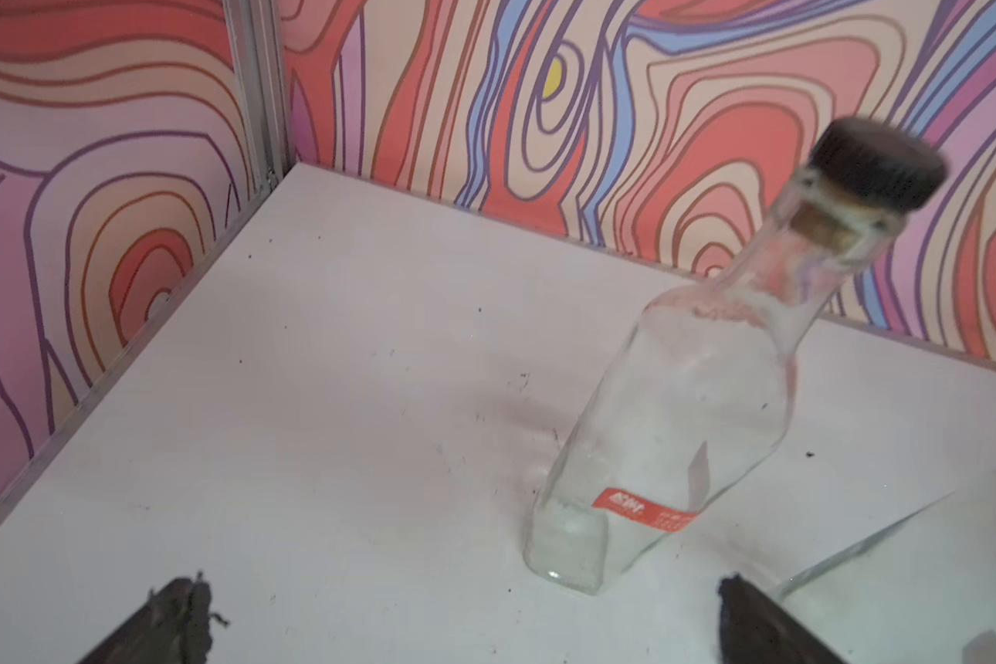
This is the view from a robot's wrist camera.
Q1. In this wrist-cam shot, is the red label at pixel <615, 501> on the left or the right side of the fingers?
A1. right

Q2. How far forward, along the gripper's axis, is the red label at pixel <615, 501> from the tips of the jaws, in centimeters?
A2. 10.5 centimeters

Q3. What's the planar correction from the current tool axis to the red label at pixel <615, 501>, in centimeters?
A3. 7.1 centimeters right; 8.2 centimeters down

